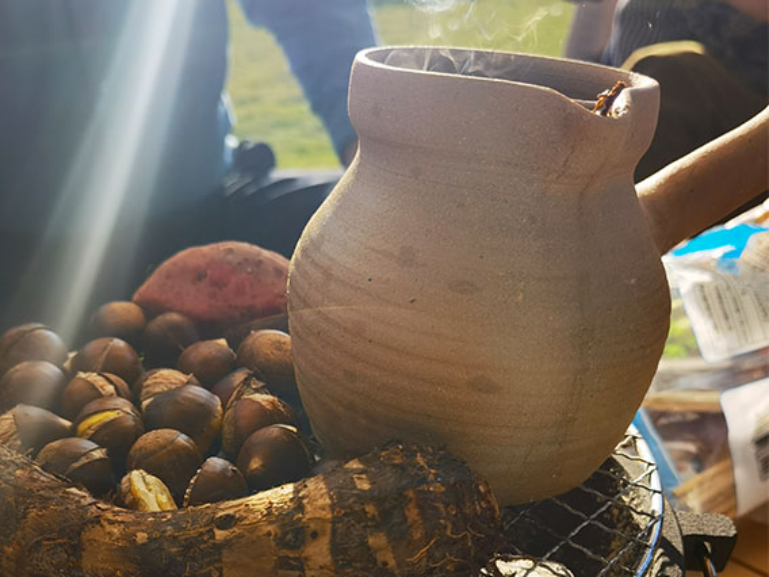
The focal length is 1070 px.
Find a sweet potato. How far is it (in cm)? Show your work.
Position in the image: (218, 285)
Edge pixels: (137, 290), (286, 281)
Apparent span = √((286 - 137)² + (290 - 281)²) = 149 px
Physical span ≈ 6.5 cm
Distance = focal length · physical span / apparent span = 1070 · 6.5 / 149 = 46.7 cm
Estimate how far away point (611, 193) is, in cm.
30.4
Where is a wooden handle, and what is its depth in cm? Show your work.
Position in the image: (707, 183)
Edge pixels: (650, 228), (768, 136)
Apparent span = √((768 - 650)² + (228 - 136)²) = 150 px
Physical span ≈ 4.9 cm
Distance = focal length · physical span / apparent span = 1070 · 4.9 / 150 = 35.0 cm
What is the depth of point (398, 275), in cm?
29.8
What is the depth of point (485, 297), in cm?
29.3
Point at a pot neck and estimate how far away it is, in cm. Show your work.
Position in the image: (504, 113)
Edge pixels: (349, 99), (653, 126)
Apparent span = √((653 - 349)² + (126 - 99)²) = 305 px
Physical span ≈ 8.3 cm
Distance = focal length · physical span / apparent span = 1070 · 8.3 / 305 = 29.1 cm
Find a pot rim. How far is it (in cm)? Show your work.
Position in the image: (525, 80)
Edge pixels: (358, 53), (658, 88)
Apparent span = √((658 - 358)² + (88 - 53)²) = 302 px
Physical span ≈ 9.3 cm
Distance = focal length · physical span / apparent span = 1070 · 9.3 / 302 = 33.0 cm
